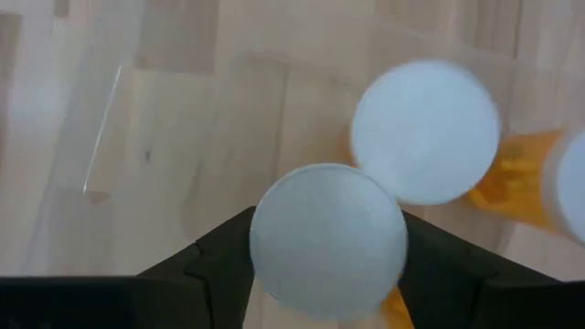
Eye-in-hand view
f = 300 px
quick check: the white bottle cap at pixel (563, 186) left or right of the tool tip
right
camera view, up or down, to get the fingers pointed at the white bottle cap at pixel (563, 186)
up
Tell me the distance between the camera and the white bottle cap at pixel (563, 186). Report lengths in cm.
9.0 centimeters
